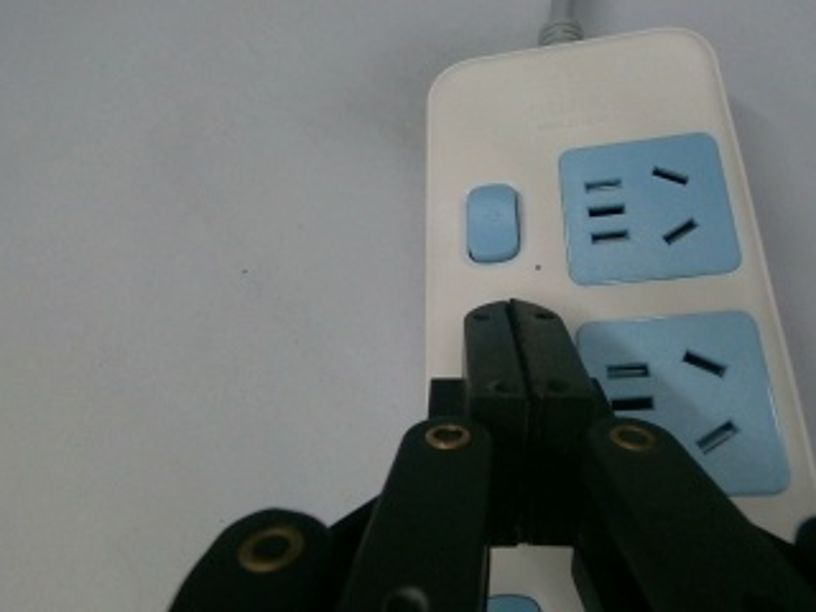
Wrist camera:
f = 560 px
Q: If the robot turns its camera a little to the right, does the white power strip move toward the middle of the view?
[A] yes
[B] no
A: A
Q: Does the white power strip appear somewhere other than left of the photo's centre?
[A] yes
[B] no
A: A
